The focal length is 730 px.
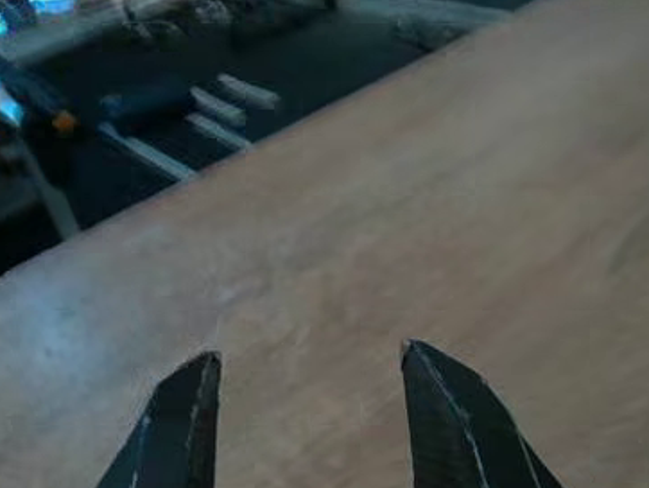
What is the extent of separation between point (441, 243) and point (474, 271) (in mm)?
25

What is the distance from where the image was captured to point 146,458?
8.1 cm

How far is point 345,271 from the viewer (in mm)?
337

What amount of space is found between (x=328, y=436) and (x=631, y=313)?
12.7cm

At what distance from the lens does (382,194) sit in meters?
0.38

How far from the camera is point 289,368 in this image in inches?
11.44

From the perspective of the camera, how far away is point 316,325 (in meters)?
0.31

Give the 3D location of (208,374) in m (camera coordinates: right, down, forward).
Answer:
(-0.016, 0.018, 0.098)

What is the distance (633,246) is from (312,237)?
0.464 feet

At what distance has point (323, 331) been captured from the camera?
306mm

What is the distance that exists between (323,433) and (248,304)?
0.280 ft

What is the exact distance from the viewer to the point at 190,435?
0.08 metres

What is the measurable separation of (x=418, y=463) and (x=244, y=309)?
0.23 m

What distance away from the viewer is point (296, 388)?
281mm

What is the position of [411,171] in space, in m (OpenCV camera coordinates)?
(0.046, -0.038, 0.397)

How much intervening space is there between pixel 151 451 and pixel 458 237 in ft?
0.91

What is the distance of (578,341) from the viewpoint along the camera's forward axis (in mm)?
282

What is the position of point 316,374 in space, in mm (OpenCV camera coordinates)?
(-3, 51, 286)
